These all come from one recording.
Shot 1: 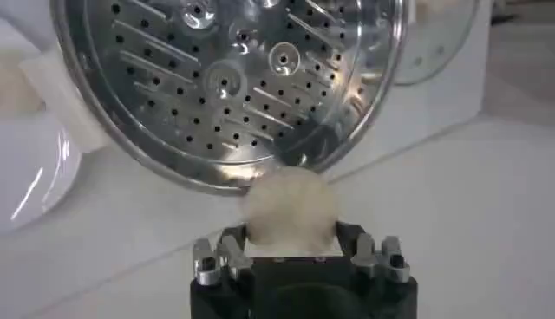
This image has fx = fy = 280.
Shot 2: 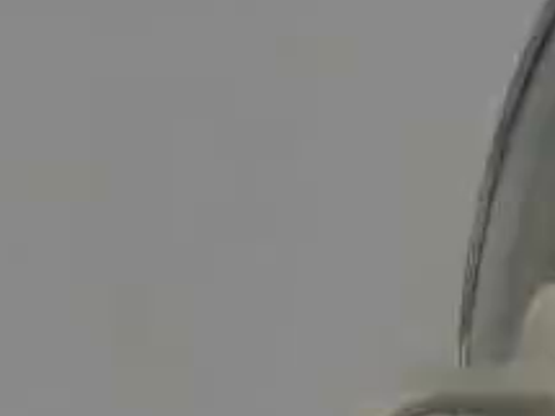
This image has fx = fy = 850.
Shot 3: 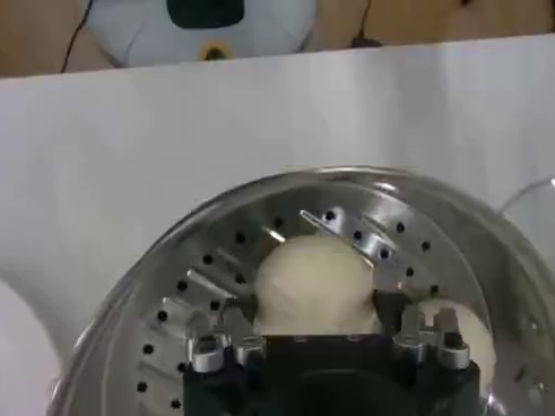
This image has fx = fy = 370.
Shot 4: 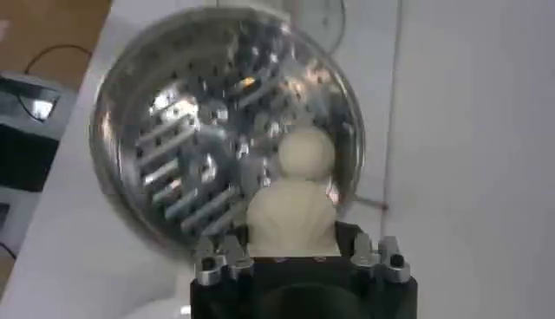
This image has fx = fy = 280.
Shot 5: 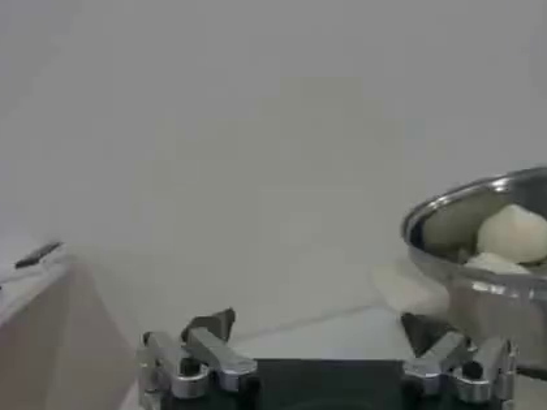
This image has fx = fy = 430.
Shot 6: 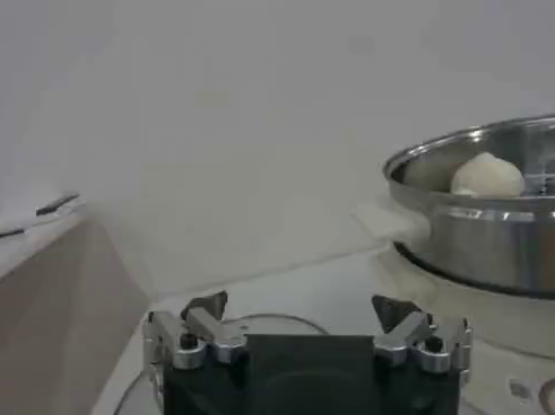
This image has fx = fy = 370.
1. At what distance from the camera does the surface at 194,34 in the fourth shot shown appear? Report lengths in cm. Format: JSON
{"value_cm": 33.8}
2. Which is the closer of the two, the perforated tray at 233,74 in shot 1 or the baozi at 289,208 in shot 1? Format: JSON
{"value": "baozi"}
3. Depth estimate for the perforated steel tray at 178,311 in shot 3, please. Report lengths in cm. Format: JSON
{"value_cm": 24.1}
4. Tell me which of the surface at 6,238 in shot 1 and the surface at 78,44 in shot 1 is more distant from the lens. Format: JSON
{"value": "surface at 6,238 in shot 1"}
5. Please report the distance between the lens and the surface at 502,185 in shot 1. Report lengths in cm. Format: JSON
{"value_cm": 48.1}
